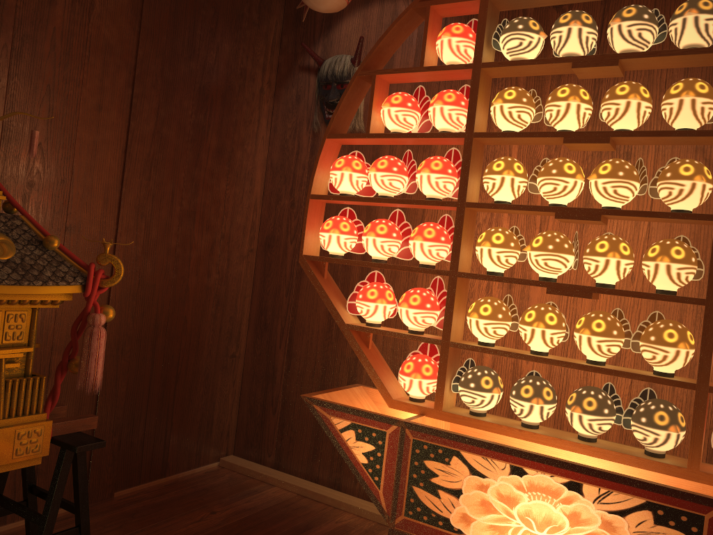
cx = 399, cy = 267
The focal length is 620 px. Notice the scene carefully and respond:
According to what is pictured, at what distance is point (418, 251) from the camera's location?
200 cm

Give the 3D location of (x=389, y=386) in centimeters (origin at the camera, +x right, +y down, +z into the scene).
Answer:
(-3, 40, 206)

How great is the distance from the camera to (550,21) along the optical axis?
2.48 meters

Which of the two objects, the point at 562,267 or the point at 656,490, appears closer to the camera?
the point at 656,490

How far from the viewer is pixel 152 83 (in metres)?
2.51

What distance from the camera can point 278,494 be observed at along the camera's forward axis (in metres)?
2.77

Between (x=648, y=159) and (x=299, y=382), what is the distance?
72.4 inches

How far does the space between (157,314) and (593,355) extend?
6.04ft

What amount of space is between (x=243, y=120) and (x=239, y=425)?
1533 millimetres

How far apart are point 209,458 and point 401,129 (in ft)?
6.29

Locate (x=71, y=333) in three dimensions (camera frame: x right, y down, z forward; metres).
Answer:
(-0.96, 0.19, 1.80)

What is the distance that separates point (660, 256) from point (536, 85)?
1115 millimetres

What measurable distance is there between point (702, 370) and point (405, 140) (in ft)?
3.76

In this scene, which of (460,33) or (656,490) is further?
(460,33)

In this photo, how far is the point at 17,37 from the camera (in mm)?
2054

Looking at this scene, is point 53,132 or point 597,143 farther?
point 53,132

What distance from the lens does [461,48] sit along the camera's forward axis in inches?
77.9

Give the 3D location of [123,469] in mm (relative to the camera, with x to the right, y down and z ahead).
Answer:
(-1160, 847, 2587)

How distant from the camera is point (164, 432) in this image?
276 centimetres

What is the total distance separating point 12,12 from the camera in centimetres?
203

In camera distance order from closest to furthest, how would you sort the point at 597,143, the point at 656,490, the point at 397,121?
1. the point at 656,490
2. the point at 597,143
3. the point at 397,121

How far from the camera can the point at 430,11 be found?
2039 millimetres

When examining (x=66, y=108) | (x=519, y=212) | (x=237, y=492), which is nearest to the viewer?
(x=519, y=212)
